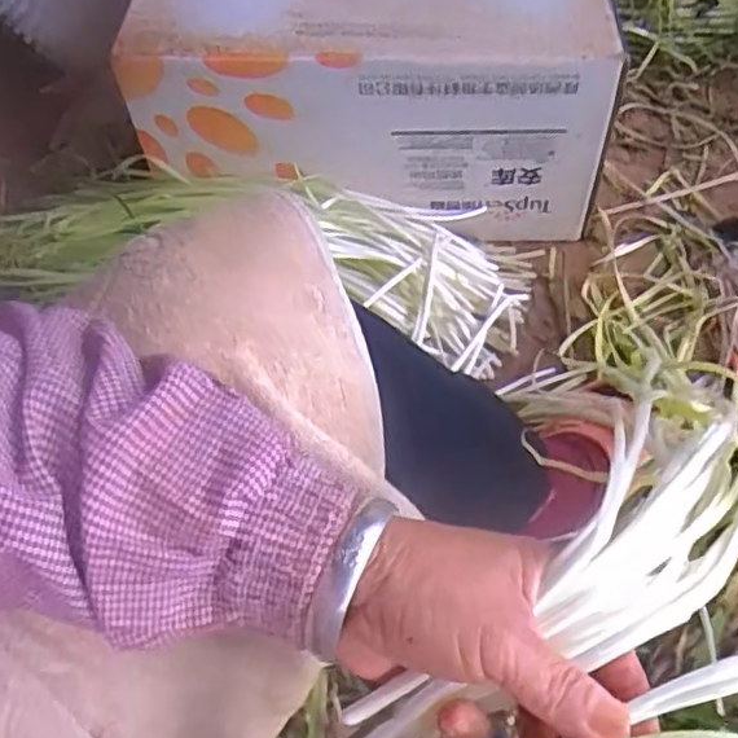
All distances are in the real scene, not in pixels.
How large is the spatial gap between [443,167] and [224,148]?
206mm

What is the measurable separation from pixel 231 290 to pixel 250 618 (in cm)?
12.8

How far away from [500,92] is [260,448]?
49.0cm

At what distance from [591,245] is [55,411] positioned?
65.4 cm

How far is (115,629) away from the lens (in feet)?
0.882

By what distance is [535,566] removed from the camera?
27.6 centimetres

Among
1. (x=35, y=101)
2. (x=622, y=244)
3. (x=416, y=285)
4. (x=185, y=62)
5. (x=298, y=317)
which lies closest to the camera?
(x=298, y=317)

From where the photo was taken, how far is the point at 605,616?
273 mm

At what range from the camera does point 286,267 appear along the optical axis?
1.114 ft

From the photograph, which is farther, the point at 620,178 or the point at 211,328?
the point at 620,178

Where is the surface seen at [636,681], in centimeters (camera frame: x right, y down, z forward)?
(9.2, 10.7, 27.2)

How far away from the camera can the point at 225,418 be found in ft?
0.895

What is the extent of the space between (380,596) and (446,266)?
0.505 metres

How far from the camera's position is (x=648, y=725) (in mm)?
265

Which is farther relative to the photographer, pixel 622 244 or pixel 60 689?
pixel 622 244

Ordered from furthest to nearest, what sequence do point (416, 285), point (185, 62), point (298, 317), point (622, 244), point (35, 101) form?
point (35, 101), point (622, 244), point (416, 285), point (185, 62), point (298, 317)

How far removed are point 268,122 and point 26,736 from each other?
529 millimetres

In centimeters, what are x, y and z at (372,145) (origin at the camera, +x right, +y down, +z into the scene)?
(0.3, -20.8, 70.5)

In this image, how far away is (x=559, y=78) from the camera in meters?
0.636

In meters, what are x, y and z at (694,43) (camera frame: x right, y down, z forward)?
(0.428, -0.427, 0.957)

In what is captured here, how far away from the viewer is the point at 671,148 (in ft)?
2.896

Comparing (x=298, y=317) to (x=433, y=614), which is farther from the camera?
(x=298, y=317)

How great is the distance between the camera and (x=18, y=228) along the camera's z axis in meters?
0.724
